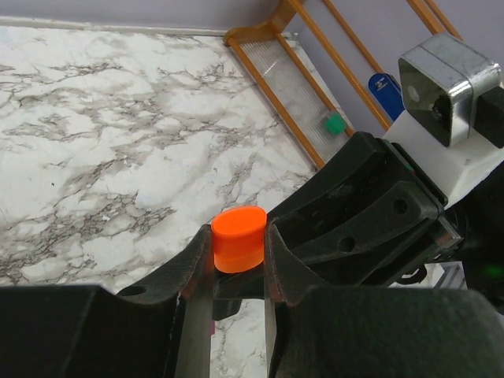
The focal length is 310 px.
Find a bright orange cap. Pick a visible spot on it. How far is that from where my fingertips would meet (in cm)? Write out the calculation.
Where the fingertips would meet: pixel (240, 232), depth ~ 14.9 cm
Bright orange cap: pixel (239, 227), depth ~ 13.6 cm
Forward = object depth - fingertip depth = 13.6 - 14.9 = -1.3 cm
Right of the fingertips ~ 0.0 cm
Down from the fingertips ~ -0.3 cm
Distance = sqrt(forward**2 + right**2 + down**2) = sqrt((-1.3)**2 + 0.0**2 + (-0.3)**2) = 1.3 cm
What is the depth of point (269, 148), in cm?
59.7
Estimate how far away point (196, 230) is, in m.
0.441
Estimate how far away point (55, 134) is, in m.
0.392
